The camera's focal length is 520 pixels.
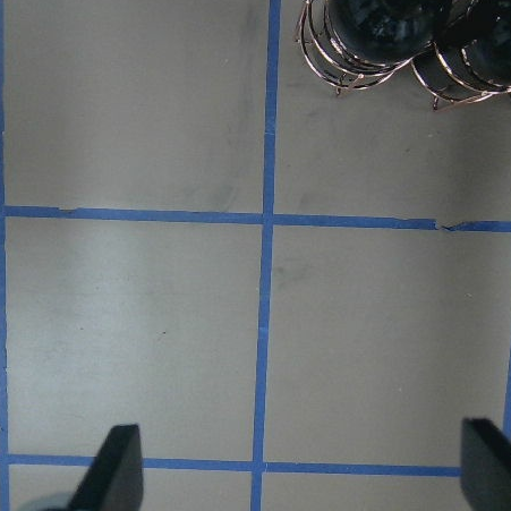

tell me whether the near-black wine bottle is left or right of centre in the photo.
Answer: right
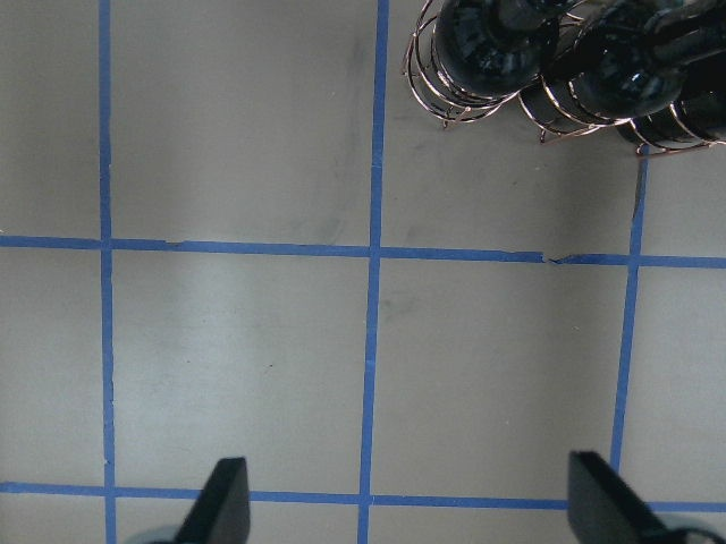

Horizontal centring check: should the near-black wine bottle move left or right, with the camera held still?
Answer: left
